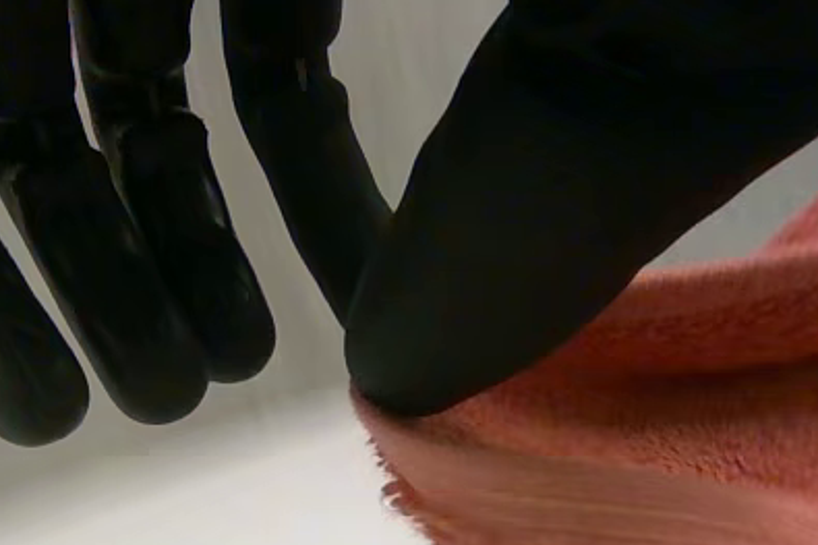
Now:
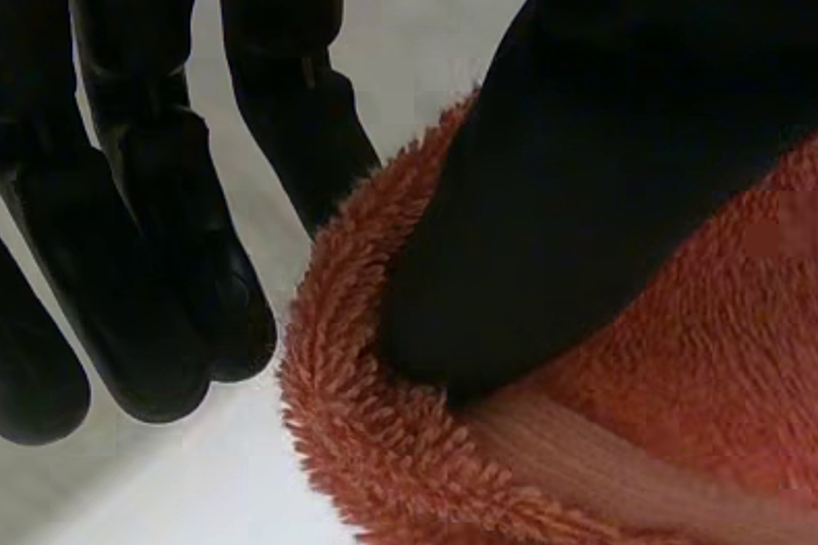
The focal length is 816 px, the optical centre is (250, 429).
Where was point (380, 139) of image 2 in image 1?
hidden
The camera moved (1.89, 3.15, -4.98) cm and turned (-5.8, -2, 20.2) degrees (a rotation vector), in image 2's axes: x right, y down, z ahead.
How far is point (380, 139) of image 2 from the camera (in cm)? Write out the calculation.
In image 1: hidden, so can't triangulate
Depth ≈ 69.0 cm
